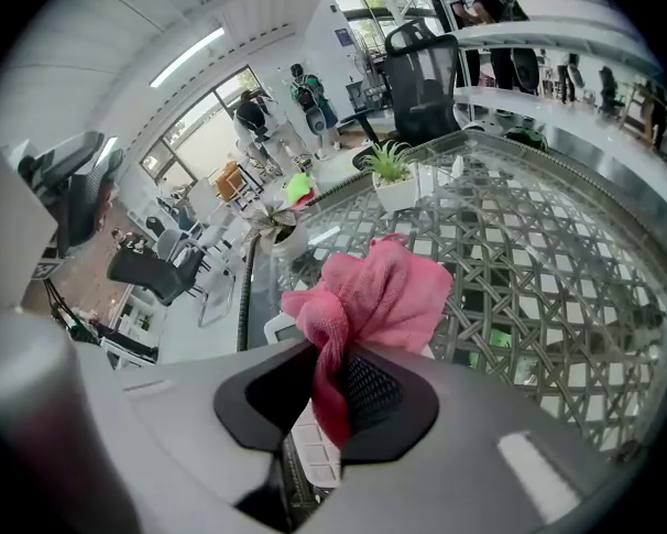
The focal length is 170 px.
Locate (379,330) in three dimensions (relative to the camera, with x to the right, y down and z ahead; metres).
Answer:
(0.033, 0.046, 0.113)

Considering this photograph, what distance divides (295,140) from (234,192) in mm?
1322

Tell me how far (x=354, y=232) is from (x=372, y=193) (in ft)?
0.32

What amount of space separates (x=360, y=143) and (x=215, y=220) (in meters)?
2.23

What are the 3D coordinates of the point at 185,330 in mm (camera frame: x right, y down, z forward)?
(-1690, 760, 1454)

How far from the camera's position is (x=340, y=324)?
96mm

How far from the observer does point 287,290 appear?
230 millimetres

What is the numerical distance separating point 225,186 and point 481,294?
2757 millimetres

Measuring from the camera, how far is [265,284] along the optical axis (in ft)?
0.82

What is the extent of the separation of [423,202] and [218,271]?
7.414ft

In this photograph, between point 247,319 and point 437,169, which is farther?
point 437,169

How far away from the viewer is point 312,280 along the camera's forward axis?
0.23 m

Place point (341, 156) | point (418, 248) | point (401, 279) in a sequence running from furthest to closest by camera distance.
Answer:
point (341, 156) → point (418, 248) → point (401, 279)

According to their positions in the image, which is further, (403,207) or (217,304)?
(217,304)

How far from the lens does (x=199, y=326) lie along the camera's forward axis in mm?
1368

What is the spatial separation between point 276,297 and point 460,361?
22.5 cm

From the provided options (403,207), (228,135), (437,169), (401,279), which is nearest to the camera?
(401,279)

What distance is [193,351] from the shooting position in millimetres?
1229

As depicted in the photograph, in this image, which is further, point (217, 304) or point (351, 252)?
point (217, 304)

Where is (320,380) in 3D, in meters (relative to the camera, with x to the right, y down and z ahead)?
(-0.007, 0.067, 0.087)

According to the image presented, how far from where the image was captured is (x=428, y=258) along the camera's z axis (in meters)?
0.17

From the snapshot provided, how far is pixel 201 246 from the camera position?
1299mm

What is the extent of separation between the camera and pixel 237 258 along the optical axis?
1.79 m
